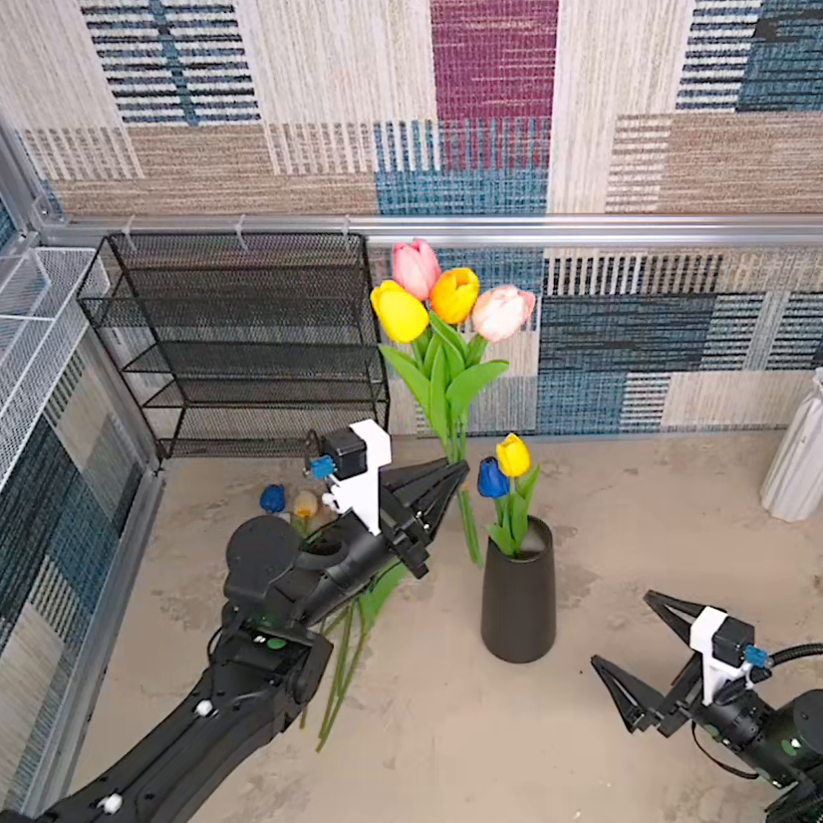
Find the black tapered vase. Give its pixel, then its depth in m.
(518, 598), 0.913 m
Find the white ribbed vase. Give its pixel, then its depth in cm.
(803, 467), 105.0 cm
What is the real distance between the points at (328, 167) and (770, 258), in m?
0.606
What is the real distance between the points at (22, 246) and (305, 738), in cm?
69.1
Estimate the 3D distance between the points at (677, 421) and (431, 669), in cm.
60.8
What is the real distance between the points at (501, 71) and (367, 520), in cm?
54.9
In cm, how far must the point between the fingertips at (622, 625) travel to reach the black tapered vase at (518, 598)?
18.2
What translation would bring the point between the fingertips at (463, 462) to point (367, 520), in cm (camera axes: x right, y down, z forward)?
-7.9, 5.2, -5.8
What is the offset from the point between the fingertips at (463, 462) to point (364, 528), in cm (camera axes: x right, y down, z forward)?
-8.4, 5.9, -4.5
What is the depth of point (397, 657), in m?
0.990
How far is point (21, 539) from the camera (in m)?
0.919
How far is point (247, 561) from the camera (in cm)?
57.0
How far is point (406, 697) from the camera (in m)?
0.952
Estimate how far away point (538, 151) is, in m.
0.918
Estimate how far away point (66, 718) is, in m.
0.994
